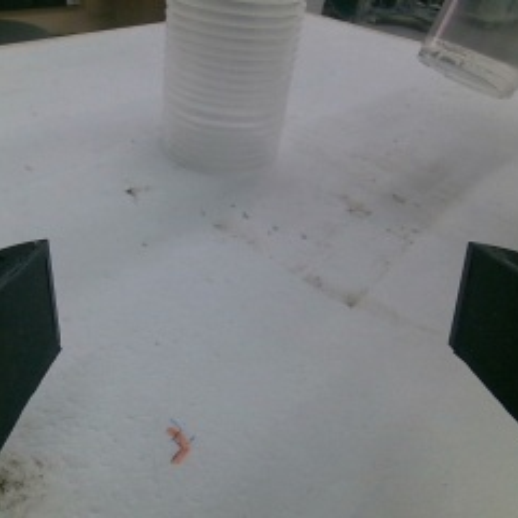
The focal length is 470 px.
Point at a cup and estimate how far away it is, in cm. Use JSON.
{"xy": [232, 37], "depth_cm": 21.8}
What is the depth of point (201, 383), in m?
0.152
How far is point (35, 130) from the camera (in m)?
0.282
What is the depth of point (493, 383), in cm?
8.9
